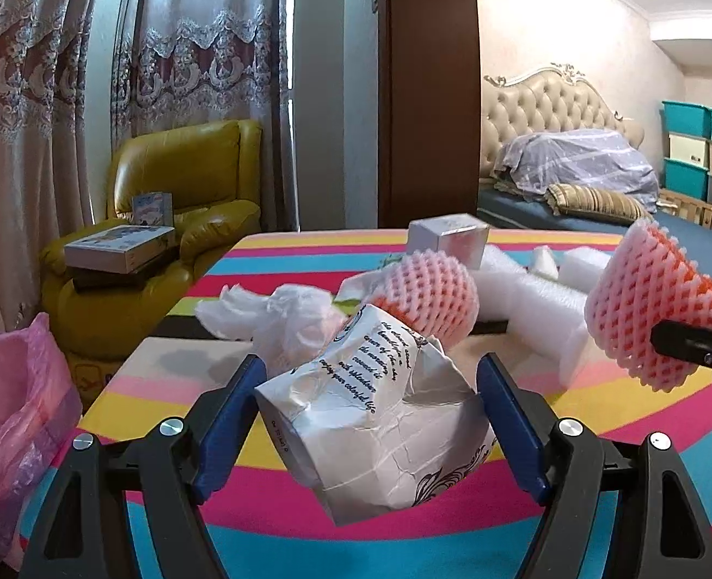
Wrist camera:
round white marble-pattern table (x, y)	Not found.
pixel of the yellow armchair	(180, 187)
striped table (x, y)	(425, 556)
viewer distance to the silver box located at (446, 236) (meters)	0.26
